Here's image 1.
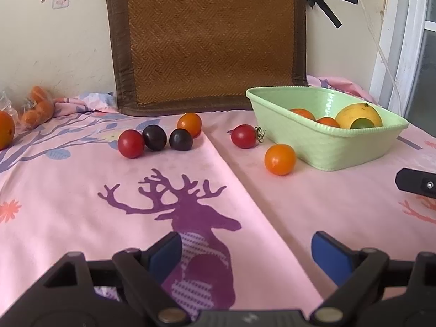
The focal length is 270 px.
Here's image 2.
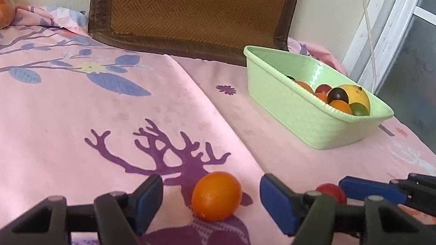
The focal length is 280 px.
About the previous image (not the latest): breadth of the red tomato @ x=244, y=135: 36 mm
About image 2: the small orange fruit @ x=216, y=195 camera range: 155 mm
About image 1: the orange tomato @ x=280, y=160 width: 30 mm
